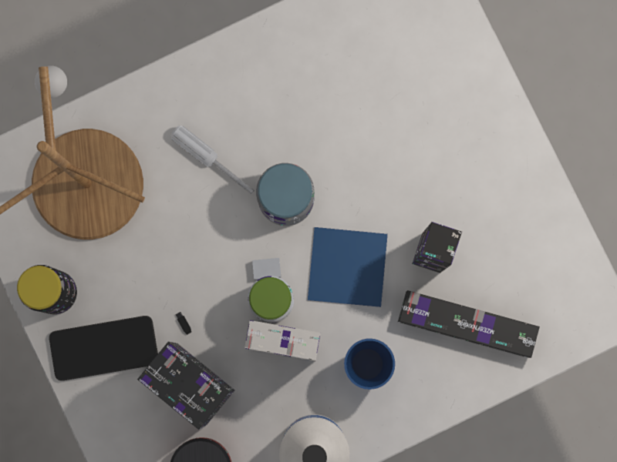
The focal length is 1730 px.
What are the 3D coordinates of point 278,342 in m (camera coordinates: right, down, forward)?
(-0.038, 0.144, 2.235)

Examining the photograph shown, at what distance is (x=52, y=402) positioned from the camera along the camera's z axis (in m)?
3.047

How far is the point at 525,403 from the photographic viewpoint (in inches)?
119.92

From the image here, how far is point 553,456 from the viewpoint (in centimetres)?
303.9

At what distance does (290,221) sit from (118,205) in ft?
0.817

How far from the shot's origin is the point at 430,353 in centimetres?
240.3

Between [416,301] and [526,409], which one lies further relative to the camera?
[526,409]

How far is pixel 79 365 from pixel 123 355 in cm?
6.1

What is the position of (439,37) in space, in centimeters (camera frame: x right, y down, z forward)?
(18.5, -27.3, 243.8)

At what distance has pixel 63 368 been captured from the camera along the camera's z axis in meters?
2.393

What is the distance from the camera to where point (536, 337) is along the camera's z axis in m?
2.365

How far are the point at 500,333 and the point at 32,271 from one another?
2.094 feet

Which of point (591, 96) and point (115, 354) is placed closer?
point (115, 354)

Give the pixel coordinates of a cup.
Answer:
(369, 363)

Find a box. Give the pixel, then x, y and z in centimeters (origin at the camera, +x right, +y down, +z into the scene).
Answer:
(468, 324), at (21.9, 12.8, 236.7)

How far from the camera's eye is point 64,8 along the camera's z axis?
10.180 ft

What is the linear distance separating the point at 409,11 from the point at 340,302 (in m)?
0.423

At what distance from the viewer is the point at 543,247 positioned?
241.4 cm

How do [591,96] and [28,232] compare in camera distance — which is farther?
[591,96]
